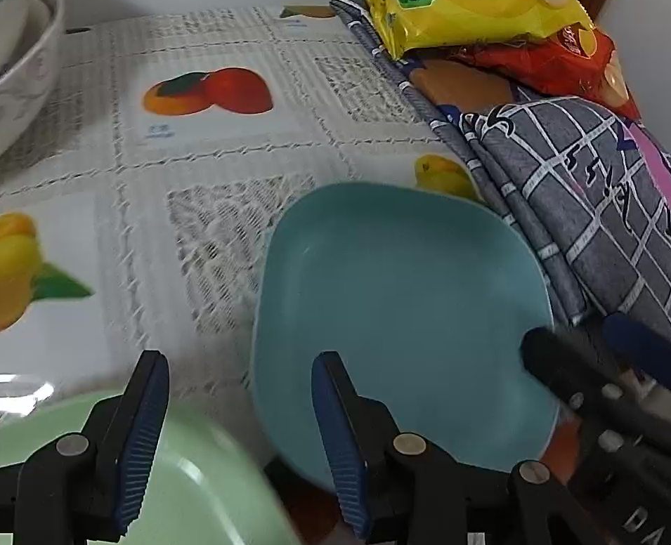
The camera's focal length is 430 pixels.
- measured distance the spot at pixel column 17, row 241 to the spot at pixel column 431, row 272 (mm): 206
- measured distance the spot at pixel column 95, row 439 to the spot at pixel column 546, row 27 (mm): 367
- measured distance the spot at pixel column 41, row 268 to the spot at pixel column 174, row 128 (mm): 113
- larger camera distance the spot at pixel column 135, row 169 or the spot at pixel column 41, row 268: spot at pixel column 135, row 169
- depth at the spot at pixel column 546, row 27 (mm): 268
